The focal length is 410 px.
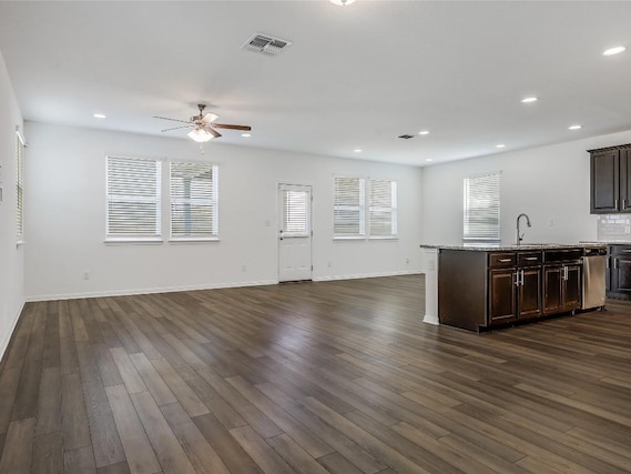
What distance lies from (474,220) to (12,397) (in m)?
9.06

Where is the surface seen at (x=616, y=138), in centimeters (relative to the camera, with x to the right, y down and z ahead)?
(514, -169, 720)

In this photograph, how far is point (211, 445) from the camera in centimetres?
211

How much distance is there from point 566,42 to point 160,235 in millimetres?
6355

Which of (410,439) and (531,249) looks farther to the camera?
(531,249)

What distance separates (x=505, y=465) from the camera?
77.3 inches

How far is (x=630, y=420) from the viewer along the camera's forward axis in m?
2.47

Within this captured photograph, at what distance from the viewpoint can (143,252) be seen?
7.09 meters

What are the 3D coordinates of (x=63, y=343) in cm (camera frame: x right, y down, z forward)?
(-248, 105, 395)

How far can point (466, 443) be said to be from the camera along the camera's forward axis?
2.17 m

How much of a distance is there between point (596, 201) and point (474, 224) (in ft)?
8.76

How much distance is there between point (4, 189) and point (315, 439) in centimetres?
396

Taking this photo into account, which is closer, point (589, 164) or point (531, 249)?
point (531, 249)

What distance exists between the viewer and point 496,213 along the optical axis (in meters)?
9.14

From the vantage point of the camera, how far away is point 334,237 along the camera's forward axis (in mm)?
9395

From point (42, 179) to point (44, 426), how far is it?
5207 mm

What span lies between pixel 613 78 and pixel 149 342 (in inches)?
223

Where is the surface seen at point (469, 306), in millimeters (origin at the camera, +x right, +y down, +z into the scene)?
(1700, 772, 4589)

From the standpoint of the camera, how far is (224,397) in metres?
2.71

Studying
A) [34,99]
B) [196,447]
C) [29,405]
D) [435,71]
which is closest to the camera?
[196,447]

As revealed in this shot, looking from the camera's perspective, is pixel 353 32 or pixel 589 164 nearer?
pixel 353 32

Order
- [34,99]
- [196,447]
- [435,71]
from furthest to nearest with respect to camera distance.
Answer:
1. [34,99]
2. [435,71]
3. [196,447]

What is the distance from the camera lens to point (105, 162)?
6766 mm
